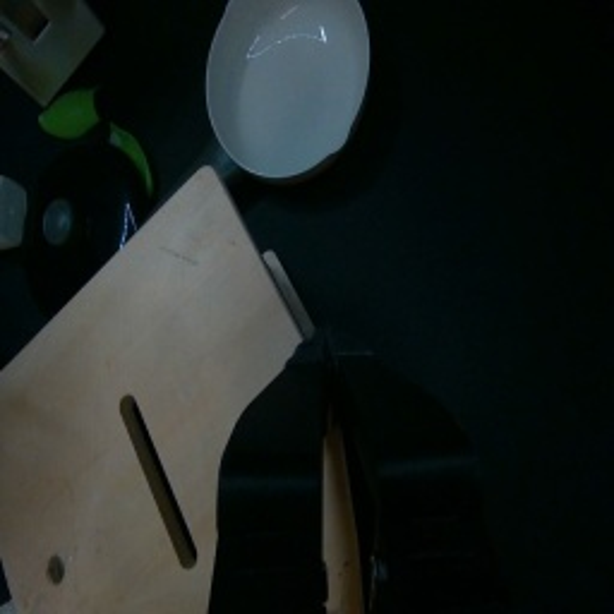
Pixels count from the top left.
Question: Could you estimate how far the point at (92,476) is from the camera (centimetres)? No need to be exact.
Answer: 16 cm

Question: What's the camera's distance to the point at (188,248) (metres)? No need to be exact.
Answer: 0.17 m

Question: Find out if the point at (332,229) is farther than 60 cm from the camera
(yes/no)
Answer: no

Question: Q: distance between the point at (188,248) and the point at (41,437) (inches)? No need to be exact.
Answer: 4 in

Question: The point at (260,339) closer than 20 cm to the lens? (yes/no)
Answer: yes

